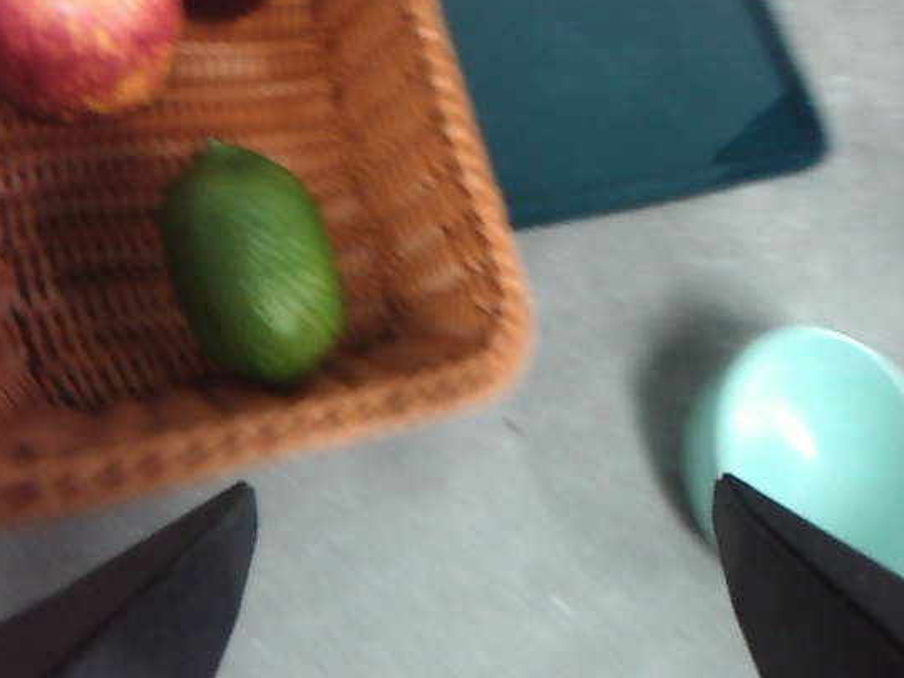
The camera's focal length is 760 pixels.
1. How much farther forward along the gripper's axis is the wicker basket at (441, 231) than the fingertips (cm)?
About 18.0 cm along the axis.
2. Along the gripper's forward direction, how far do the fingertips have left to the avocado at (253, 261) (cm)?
12.9 cm ahead.
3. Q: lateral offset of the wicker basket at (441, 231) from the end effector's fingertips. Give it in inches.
It's 0.8 in left.
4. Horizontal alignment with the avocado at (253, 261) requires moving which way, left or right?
I'm going with left.
